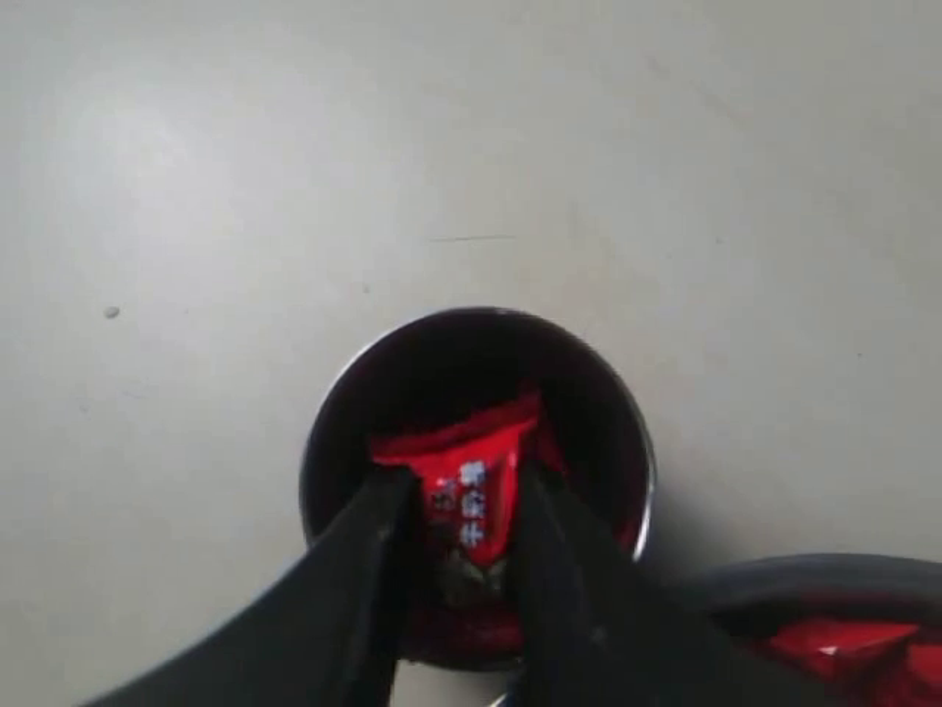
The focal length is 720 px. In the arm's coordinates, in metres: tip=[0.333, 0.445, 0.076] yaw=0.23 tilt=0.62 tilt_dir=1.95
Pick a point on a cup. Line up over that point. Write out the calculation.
Cup: pixel (331, 427)
Going straight down, the gripper lands at: (465, 515)
Gap right in the picture ≈ -0.029 m
Gap up in the picture ≈ 0.017 m
Picture right, in the arm's axes = (cos(yaw), sin(yaw)) = (cos(0.23), sin(0.23)) = (0.974, 0.228)
Picture up, in the arm's axes = (-sin(yaw), cos(yaw)) = (-0.228, 0.974)
Move = gap right × picture right + gap up × picture up = -0.029 × (0.974, 0.228) + 0.017 × (-0.228, 0.974) = (-0.032, 0.010) m
Goal = tip + move = (0.333, 0.445) + (-0.032, 0.010) = (0.301, 0.455) m
Distance to move = √((-0.032)² + 0.010²) = 0.034 m
Lined up before the move (within 0.02 m)? 0.034 ≥ 0.02, so no
